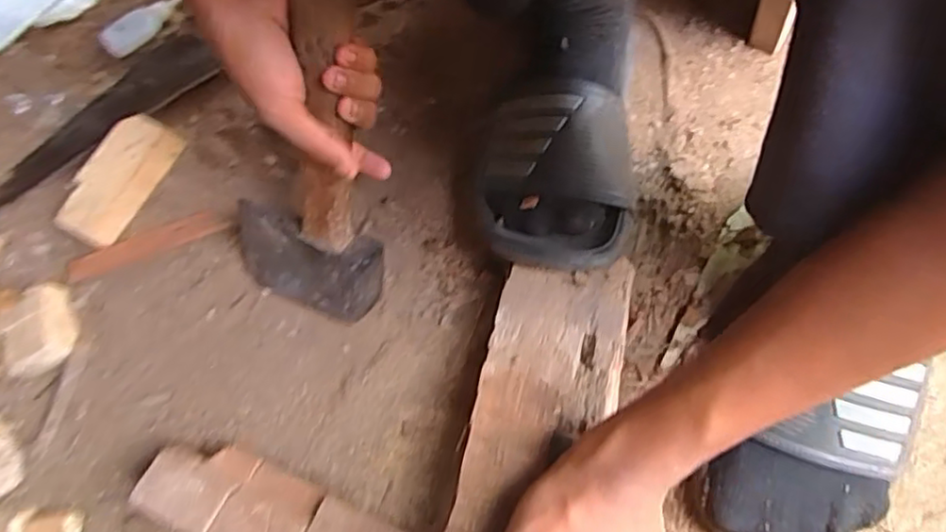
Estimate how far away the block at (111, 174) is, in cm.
54.2
